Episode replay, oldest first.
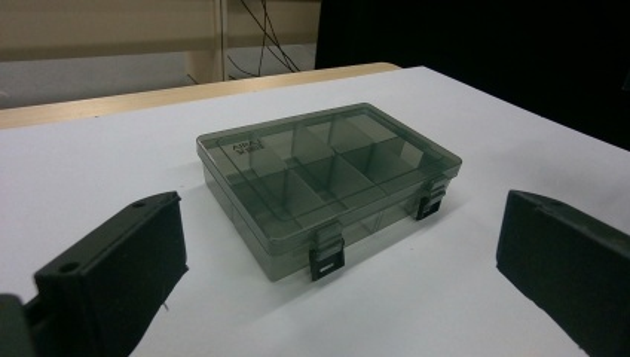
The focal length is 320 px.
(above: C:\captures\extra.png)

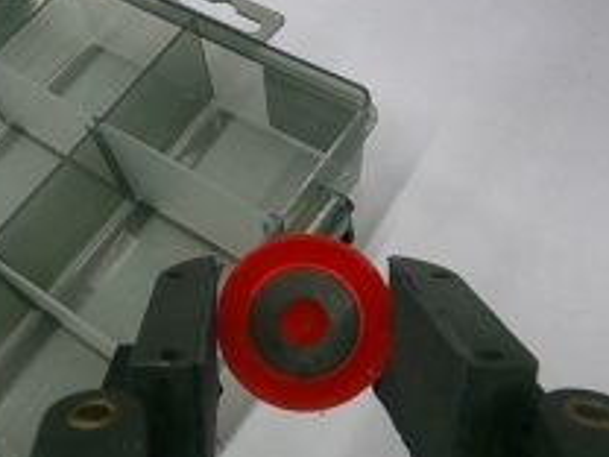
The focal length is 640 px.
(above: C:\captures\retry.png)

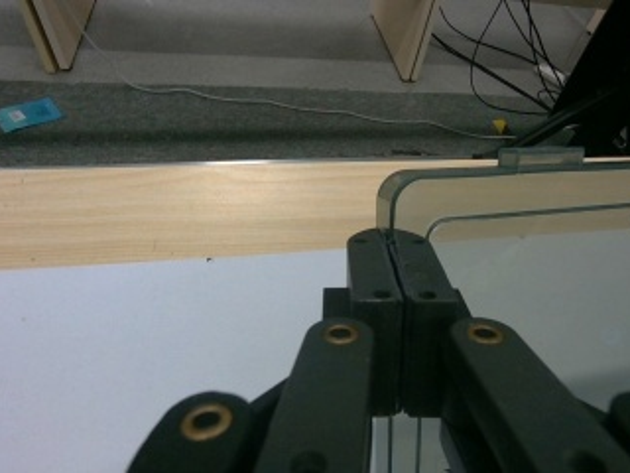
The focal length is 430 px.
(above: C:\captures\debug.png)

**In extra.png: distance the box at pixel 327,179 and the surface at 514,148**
12.2 inches

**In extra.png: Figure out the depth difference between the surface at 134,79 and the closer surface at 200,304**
72.5 inches

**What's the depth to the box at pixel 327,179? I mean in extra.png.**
11.4 inches

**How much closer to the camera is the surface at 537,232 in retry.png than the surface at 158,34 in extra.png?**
50.8 inches

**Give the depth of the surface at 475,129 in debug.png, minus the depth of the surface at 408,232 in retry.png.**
48.7 inches

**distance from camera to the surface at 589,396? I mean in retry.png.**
2.9 inches

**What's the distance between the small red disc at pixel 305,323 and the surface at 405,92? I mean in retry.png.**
6.4 inches

